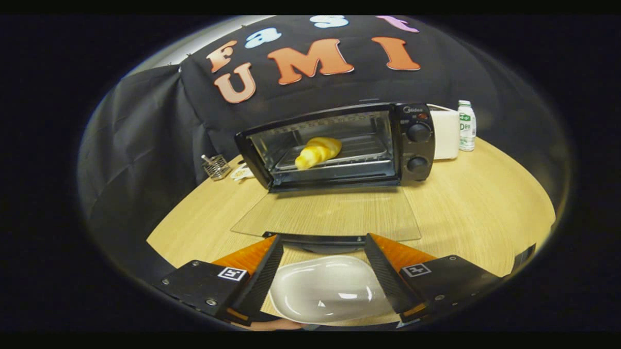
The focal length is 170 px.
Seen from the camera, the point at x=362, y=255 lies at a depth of 19.4cm.
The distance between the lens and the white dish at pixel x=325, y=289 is 15.6cm.
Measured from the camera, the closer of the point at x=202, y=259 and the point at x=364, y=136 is the point at x=202, y=259.
